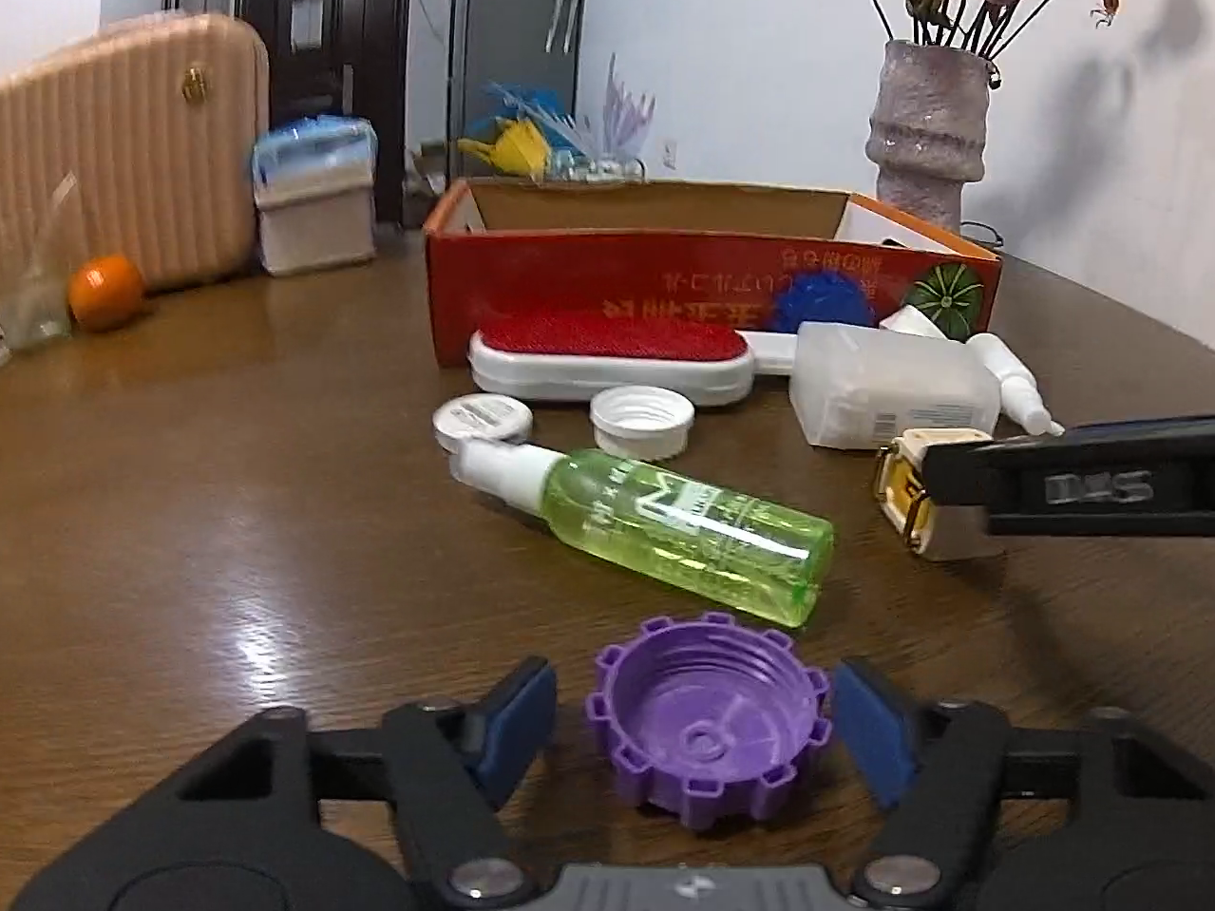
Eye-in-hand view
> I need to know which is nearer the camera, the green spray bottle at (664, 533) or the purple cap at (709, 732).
purple cap
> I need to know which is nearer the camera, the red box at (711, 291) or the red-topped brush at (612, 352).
red-topped brush
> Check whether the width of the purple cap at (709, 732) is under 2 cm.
No.
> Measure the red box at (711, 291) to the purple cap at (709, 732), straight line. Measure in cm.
25.6
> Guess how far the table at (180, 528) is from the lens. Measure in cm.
20.7
